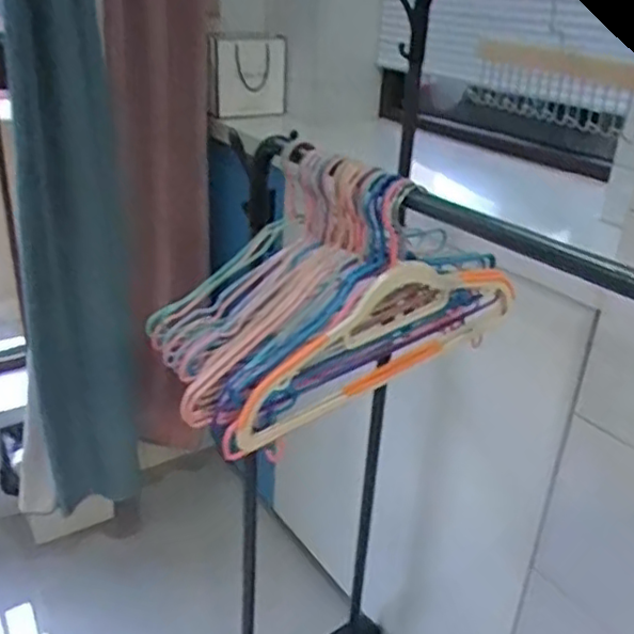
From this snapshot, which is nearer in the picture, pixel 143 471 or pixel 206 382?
pixel 206 382

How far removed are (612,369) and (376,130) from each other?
1078mm

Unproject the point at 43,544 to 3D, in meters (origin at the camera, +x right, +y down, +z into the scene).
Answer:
(-0.774, 0.644, 1.915)

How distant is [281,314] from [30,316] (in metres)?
1.155

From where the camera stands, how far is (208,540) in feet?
6.631

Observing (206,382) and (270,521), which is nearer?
(206,382)

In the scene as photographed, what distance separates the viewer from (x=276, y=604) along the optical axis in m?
1.481

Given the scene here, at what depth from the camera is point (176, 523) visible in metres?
1.939

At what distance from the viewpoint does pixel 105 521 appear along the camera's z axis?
188.7 cm

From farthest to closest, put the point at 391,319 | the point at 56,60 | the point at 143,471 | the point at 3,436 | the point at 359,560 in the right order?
1. the point at 143,471
2. the point at 3,436
3. the point at 359,560
4. the point at 56,60
5. the point at 391,319

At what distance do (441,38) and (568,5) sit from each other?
21.4cm

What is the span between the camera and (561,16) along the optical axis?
2.557ft

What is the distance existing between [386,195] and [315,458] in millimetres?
922

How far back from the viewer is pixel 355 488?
1.504 m

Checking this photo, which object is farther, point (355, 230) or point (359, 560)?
point (359, 560)

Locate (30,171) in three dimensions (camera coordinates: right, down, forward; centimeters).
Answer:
(-56.4, -28.7, 133.4)

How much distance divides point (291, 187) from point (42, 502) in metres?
1.344

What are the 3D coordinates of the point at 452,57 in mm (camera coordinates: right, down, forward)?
(193, -371, 967)

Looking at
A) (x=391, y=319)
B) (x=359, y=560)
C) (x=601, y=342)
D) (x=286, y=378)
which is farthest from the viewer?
(x=359, y=560)

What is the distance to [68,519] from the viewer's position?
72.61 inches

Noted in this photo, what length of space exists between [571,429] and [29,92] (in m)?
1.077

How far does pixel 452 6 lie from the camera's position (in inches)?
36.42

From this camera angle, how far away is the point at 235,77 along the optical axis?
5.331ft
